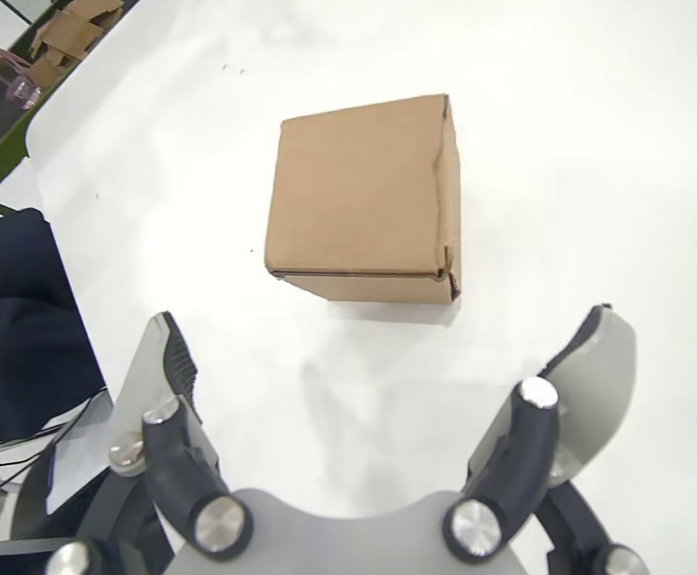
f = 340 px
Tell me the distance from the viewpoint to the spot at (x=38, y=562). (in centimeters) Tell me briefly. The camera is separated from the spot at (x=38, y=562) by 47.1 centimeters.
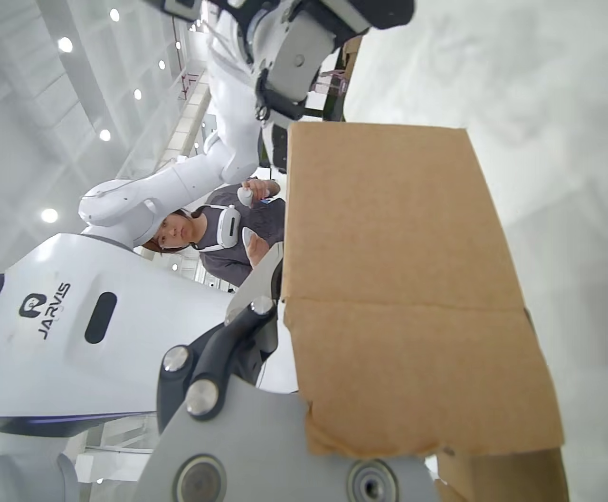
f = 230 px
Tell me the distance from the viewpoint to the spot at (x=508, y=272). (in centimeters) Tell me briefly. The camera is separated from the spot at (x=508, y=272) by 7.3 centimeters.
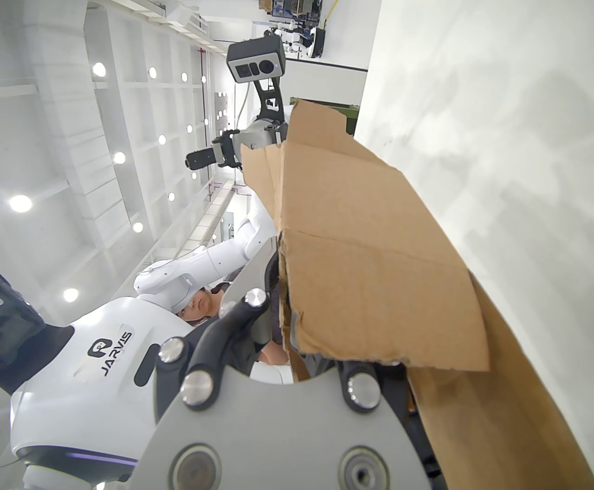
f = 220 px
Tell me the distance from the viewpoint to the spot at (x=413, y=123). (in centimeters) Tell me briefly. The camera is separated from the spot at (x=413, y=123) by 33.0 centimeters.
